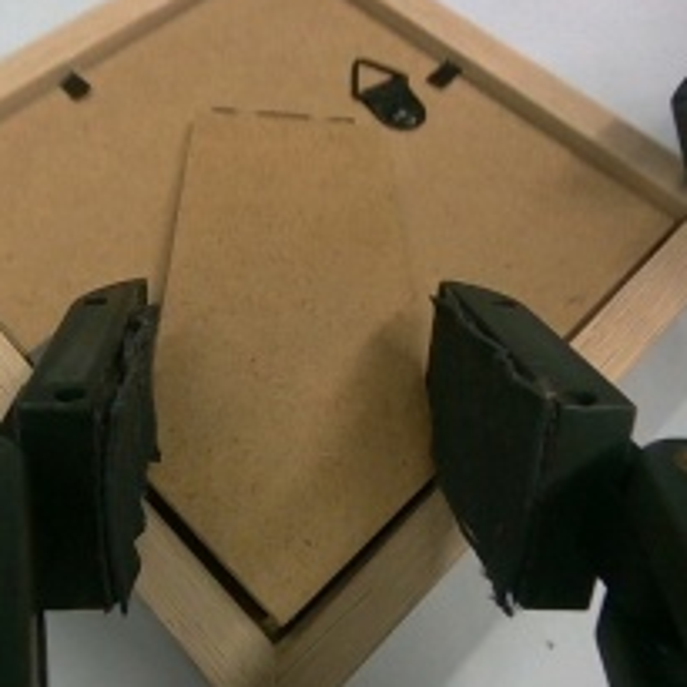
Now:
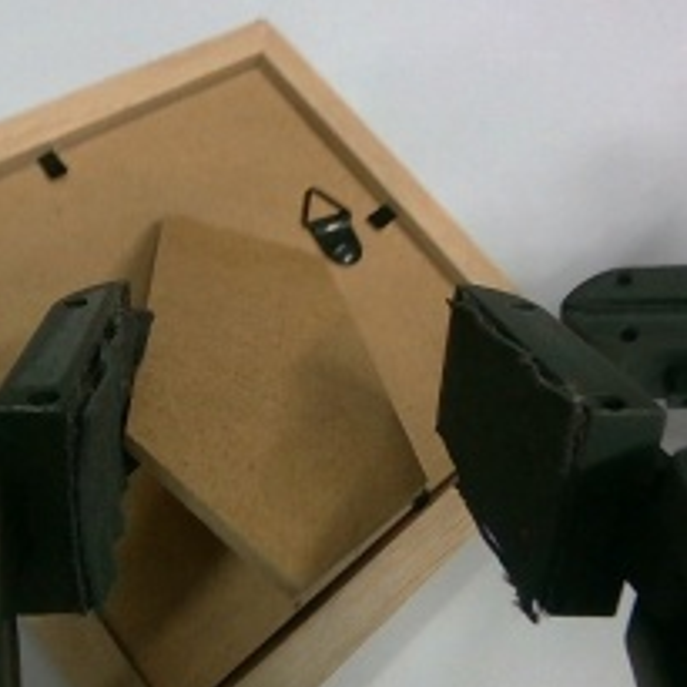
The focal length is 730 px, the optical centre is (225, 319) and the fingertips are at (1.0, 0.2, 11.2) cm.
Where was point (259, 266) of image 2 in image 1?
[303, 155]
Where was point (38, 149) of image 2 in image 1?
[57, 71]
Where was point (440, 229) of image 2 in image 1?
[516, 72]
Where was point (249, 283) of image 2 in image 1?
[292, 174]
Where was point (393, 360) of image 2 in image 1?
[481, 217]
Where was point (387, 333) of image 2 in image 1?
[468, 190]
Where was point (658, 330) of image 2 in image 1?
out of view
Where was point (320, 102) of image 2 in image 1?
out of view
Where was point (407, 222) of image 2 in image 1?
[475, 74]
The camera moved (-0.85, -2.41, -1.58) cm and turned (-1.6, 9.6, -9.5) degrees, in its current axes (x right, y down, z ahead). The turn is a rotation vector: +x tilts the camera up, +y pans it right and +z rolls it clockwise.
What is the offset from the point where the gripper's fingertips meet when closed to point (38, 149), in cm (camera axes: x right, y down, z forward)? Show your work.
Match in image 1: (57, 71)
Lens distortion: small
Corrected for the turn = (57, 71) rotated by (1.6, -9.6, 9.5) degrees = (-31, -2)
Parallax in y = -2 - 149 = -151 px
Pixels from centre = -2 - 319 = -321 px
Depth = (focal length × move down - pixels from centre × move ahead) / parallax = (730 × (-2.41) - (-321) × (-1.58)) / (-151) = (-1759.3 - 507.18) / (-151) = -2266.48 / (-151) = 15.0 cm
Right of the camera = (x - centre x) × depth / focal length = (38 - 225) × 15.0 / 730 = -3.8 cm
Down from the camera = (y - centre y) × depth / focal length = (149 - 319) × 15.0 / 730 = -3.5 cm
From the fingertips = (right, down, depth) - fingertips = (-3.8, -3.5, 15.0) - (1.0, 0.2, 11.2) = (-4.8, -3.7, 3.8) cm
Between the fingers? no
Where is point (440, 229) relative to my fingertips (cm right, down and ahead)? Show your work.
Match in image 1: (516, 72)
Lens distortion: small
Corrected for the turn = (516, 72) rotated by (1.6, -9.6, 9.5) degrees = (420, 103)
Parallax in y = 103 - 229 = -126 px
Pixels from centre = 103 - 319 = -216 px
Depth = (focal length × move down - pixels from centre × move ahead) / parallax = (730 × (-2.41) - (-216) × (-1.58)) / (-126) = (-1759.3 - 341.28) / (-126) = -2100.58 / (-126) = 16.7 cm
Right of the camera = (x - centre x) × depth / focal length = (440 - 225) × 16.7 / 730 = 4.9 cm
Down from the camera = (y - centre y) × depth / focal length = (229 - 319) × 16.7 / 730 = -2.1 cm
From the fingertips = (right, down, depth) - fingertips = (4.9, -2.1, 16.7) - (1.0, 0.2, 11.2) = (3.9, -2.3, 5.5) cm
Between the fingers? no
